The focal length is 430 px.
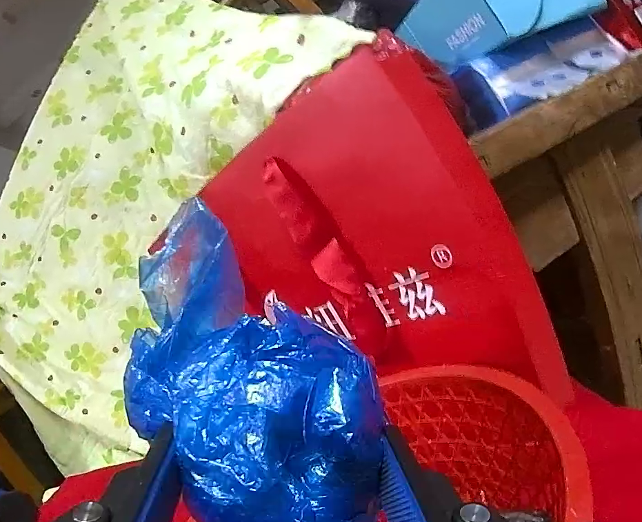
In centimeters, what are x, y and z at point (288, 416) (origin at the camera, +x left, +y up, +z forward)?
(0.7, -3.6, 9.3)

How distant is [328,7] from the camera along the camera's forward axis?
4.134ft

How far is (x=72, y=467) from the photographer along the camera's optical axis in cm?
106.0

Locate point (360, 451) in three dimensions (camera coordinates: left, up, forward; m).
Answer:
(-0.010, -0.045, 0.095)

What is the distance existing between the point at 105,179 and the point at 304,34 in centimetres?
77.0

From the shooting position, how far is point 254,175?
0.314m

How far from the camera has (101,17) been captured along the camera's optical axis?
44.24 inches

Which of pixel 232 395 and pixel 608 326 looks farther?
pixel 608 326

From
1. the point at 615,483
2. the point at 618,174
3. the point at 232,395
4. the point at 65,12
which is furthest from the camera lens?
the point at 65,12

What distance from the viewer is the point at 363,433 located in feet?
0.316

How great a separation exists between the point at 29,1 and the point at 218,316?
10.461ft

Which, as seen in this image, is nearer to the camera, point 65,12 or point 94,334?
point 94,334

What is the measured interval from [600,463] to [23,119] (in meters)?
3.966

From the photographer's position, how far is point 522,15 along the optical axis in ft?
1.230

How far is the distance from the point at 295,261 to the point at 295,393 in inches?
9.33

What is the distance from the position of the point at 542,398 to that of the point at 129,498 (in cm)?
18.5

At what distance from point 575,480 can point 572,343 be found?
0.461 metres

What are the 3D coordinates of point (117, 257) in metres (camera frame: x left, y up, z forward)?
(0.568, 0.020, 1.099)

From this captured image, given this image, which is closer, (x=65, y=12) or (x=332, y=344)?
(x=332, y=344)

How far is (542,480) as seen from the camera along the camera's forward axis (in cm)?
17.8

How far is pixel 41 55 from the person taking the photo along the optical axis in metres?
2.442

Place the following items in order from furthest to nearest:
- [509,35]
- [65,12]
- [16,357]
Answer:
[65,12], [16,357], [509,35]

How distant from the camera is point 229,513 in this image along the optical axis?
87 millimetres
